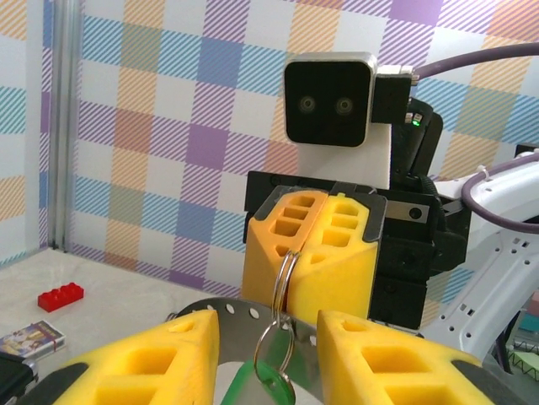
Camera-to-green key near (257, 391) range?
a: 2.8 inches b: 4.2 inches c: 6.2 inches d: 9.2 inches
b
Work out how much the end effector should move sideways and vertically to point at the green key near (257, 391).
a: left: 0.1 inches / down: 1.1 inches b: left: 0.1 inches / up: 1.1 inches
a
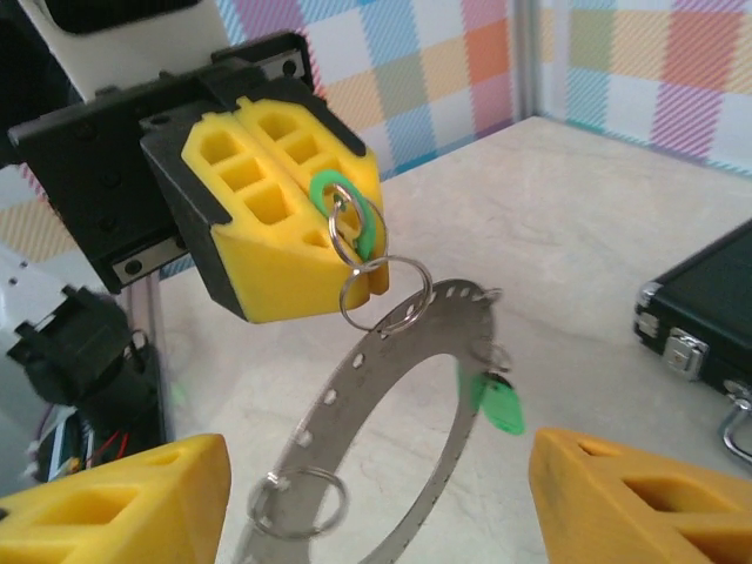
Camera-to-green key tag near (324, 179) range?
a: 1.3 inches b: 4.4 inches c: 0.7 inches d: 2.4 inches
b
Work out how much the end effector should move sideways and vertically to point at the green key tag near (324, 179).
a: left: 0.5 inches / up: 1.8 inches b: left: 0.5 inches / down: 1.8 inches
a
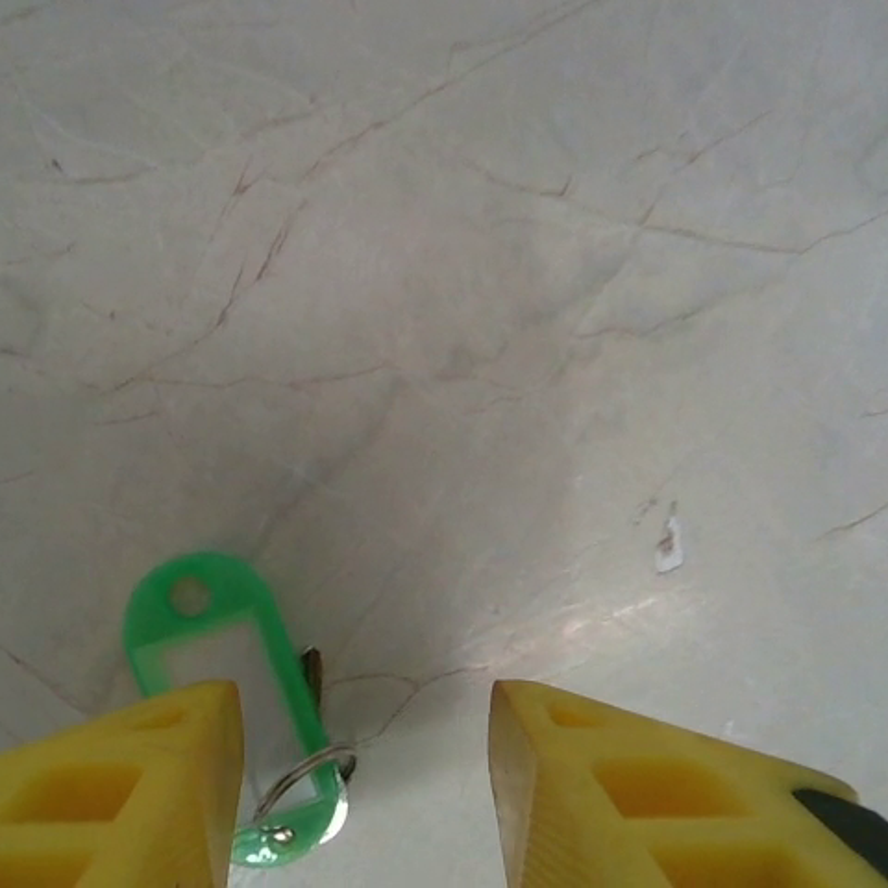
Camera-to-bright-green oblong plastic key tag near (204, 618) range?
a: 4.1 inches b: 2.8 inches c: 8.9 inches d: 6.1 inches
a
Work out how much the end effector should move sideways and vertically to point at the bright-green oblong plastic key tag near (204, 618).
a: right: 0.9 inches / up: 0.2 inches b: left: 0.9 inches / up: 0.2 inches
b
